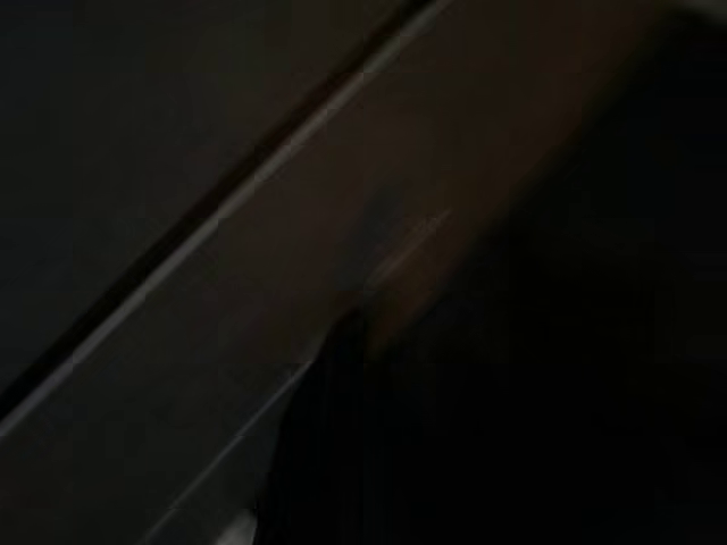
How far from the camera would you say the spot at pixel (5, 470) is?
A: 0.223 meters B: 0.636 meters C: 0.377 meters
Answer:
A
